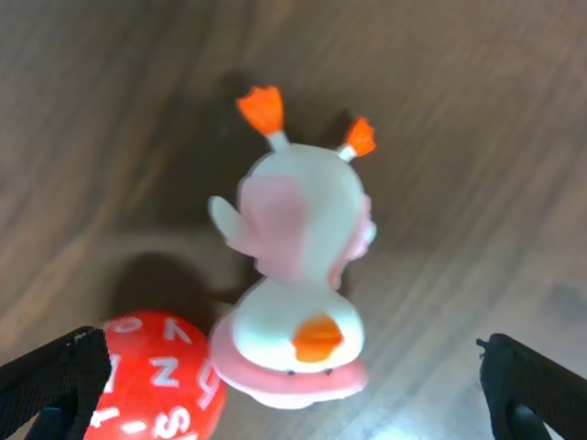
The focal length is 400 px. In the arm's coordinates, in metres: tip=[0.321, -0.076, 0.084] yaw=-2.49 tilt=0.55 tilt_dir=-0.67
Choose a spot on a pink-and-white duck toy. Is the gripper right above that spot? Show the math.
Pink-and-white duck toy: pixel (294, 256)
Spot straight below the gripper: (309, 329)
Error right in the image ≈ -0.006 m
Error up in the image ≈ 0.026 m
Image right, in the arm's axes = (cos(yaw), sin(yaw)) = (cos(-2.49), sin(-2.49)) = (-0.795, -0.606)
Image up, in the arm's axes = (-sin(yaw), cos(yaw)) = (0.606, -0.795)
Move = error right × image right + error up × image up = -0.006 × (-0.795, -0.606) + 0.026 × (0.606, -0.795) = (0.021, -0.017) m
Goal = tip + move = (0.321, -0.076) + (0.021, -0.017) = (0.342, -0.093) m
Distance to move = √(0.021² + (-0.017)²) = 0.027 m
Lined up (within 0.02 m)? 0.027 ≥ 0.02, so no
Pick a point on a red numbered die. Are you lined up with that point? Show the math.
Red numbered die: pixel (153, 379)
Spot straight below the gripper: (309, 329)
Error right in the image ≈ -0.055 m
Error up in the image ≈ -0.018 m
Image right, in the arm's axes = (cos(yaw), sin(yaw)) = (cos(-2.49), sin(-2.49)) = (-0.795, -0.606)
Image up, in the arm's axes = (-sin(yaw), cos(yaw)) = (0.606, -0.795)
Move = error right × image right + error up × image up = -0.055 × (-0.795, -0.606) + (-0.018) × (0.606, -0.795) = (0.033, 0.048) m
Goal = tip + move = (0.321, -0.076) + (0.033, 0.048) = (0.354, -0.028) m
Distance to move = √(0.033² + 0.048²) = 0.058 m
Lined up (within 0.02 m)? 0.058 ≥ 0.02, so no
